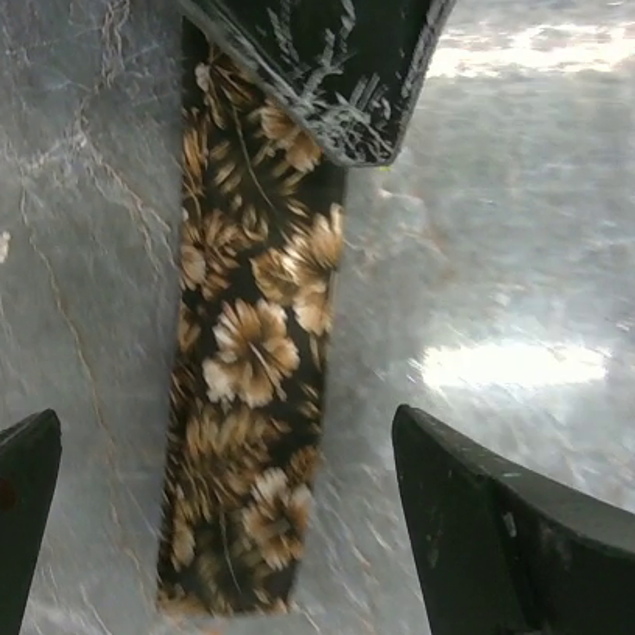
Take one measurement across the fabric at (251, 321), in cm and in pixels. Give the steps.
True span ≈ 3.9 cm
Edge pixels: (179, 318), (330, 325)
Span in the image = √((330 - 179)² + (325 - 318)²) = 151 px
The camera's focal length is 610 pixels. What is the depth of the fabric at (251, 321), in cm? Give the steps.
Distance = focal length × true span / span in the image = 610 × 3.9 / 151 = 15.8 cm
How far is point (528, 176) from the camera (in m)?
0.149
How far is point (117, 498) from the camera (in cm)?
18.3
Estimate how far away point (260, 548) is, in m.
0.159
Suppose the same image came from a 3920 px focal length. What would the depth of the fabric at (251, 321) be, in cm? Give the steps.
Distance = focal length × true span / span in the image = 3920 × 3.9 / 151 = 101.2 cm
